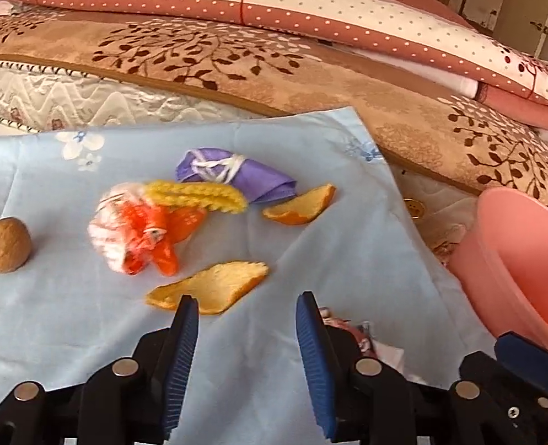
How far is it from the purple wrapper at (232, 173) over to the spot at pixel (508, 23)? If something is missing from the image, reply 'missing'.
133.1 inches
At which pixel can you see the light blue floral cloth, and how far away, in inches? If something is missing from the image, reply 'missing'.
(69, 338), 6.3 inches
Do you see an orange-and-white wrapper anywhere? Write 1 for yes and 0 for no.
1
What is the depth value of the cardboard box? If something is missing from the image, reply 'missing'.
missing
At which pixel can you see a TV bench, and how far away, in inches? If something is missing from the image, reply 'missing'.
missing
